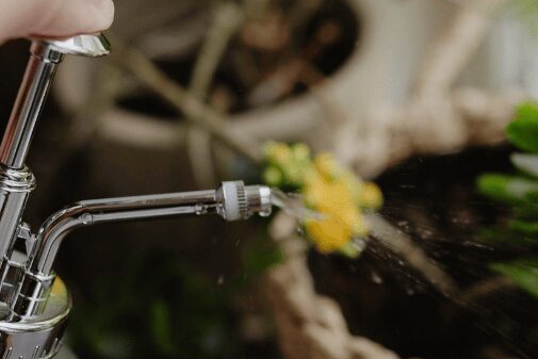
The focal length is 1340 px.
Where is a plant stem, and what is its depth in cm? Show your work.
Position in the image: (183, 100)
Edges: (113, 46), (260, 161)
Size in pixels = sqrt((260 - 113)^2 + (161 - 46)^2) = 187 px
Physical size ≈ 8.2 cm
Distance from the camera = focal length * physical size / size in pixels = 1340 * 8.2 / 187 = 58.8 cm
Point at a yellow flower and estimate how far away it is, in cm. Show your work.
Position in the image: (324, 195)
Edges: (272, 142), (364, 237)
Size in pixels = sqrt((364 - 272)^2 + (237 - 142)^2) = 132 px
Physical size ≈ 4.3 cm
Distance from the camera = focal length * physical size / size in pixels = 1340 * 4.3 / 132 = 43.7 cm
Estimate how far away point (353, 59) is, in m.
0.663
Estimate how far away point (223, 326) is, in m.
0.541
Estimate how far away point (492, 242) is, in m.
0.414
